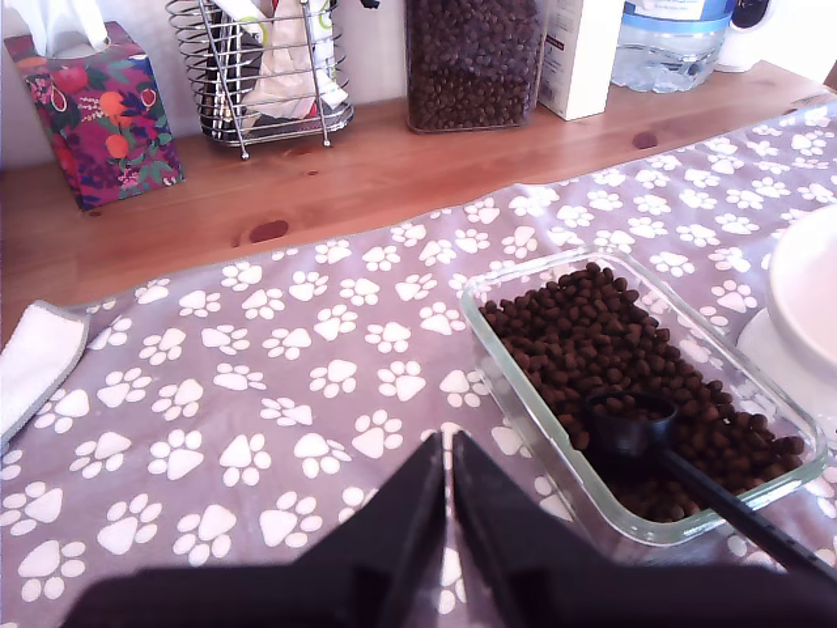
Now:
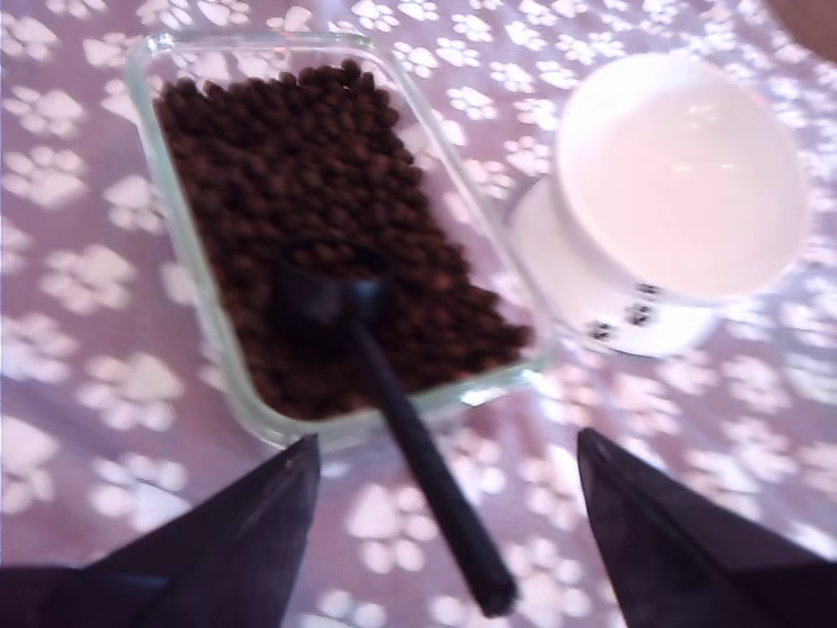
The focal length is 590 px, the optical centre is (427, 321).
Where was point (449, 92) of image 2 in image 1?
[651, 259]
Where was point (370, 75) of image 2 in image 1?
[609, 269]
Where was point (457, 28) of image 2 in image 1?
[640, 208]
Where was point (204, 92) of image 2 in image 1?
[501, 307]
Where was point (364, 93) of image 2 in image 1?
[607, 283]
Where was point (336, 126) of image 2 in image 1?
[594, 310]
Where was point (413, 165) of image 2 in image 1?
[660, 327]
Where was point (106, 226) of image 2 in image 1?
[448, 408]
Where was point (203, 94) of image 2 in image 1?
[500, 309]
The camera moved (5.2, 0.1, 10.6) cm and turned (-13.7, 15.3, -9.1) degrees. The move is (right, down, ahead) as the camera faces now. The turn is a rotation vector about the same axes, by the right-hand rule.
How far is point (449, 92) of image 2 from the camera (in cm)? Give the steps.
Match in image 1: (651, 259)
Lens distortion: small
Without the rotation = (651, 259) rotated by (13.7, -15.3, 9.1) degrees = (508, 143)
Parallax in x = 508 − 449 = 59 px
Pixels from centre = 508 − 427 = 81 px
Depth = (focal length × move right − pixels from centre × move ahead) / parallax = (590 × 5.2 − 81 × 10.6) / 59 = (3068 − 858.6) / 59 = 2209.4 / 59 = 37.4 cm
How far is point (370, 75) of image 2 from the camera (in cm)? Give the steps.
Match in image 1: (609, 269)
Lens distortion: small
Without the rotation = (609, 269) rotated by (13.7, -15.3, 9.1) degrees = (467, 144)
Parallax in x = 467 − 370 = 97 px
Pixels from centre = 467 − 427 = 40 px
Depth = (focal length × move right − pixels from centre × move ahead) / parallax = (590 × 5.2 − 40 × 10.6) / 97 = (3068 − 424) / 97 = 2644 / 97 = 27.3 cm
